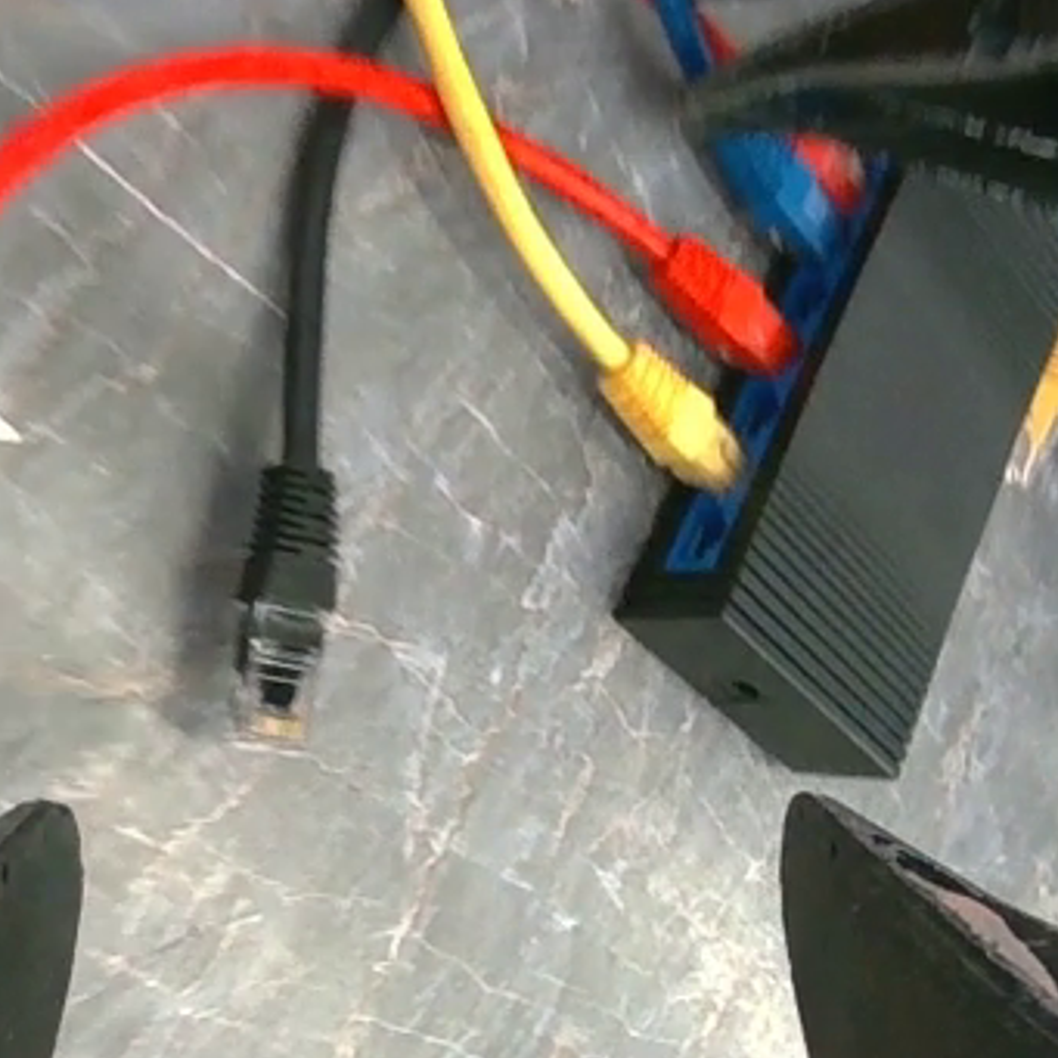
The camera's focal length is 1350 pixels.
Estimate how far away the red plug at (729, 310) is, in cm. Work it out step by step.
True span ≈ 3.5 cm
Edge pixels: (667, 248), (787, 368)
Apparent span = √((787 − 667)² + (368 − 248)²) = 170 px
Depth = focal length × true span / apparent span = 1350 × 3.5 / 170 = 27.8 cm
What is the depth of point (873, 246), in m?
0.272
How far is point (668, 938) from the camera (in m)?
0.280
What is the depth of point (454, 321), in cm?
23.7
